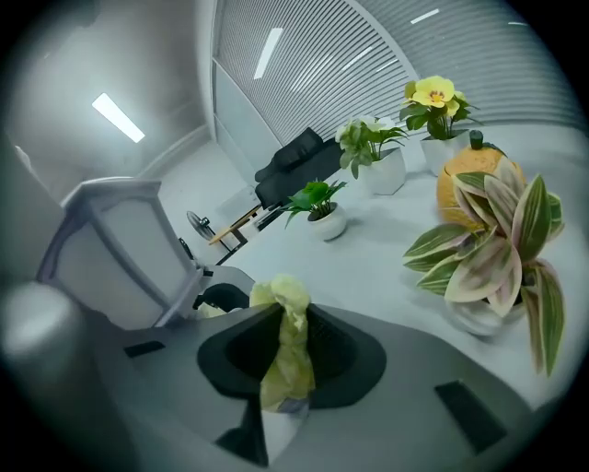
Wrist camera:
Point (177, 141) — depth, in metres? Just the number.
2.12
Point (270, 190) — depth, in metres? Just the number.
1.38
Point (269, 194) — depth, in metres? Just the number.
1.41
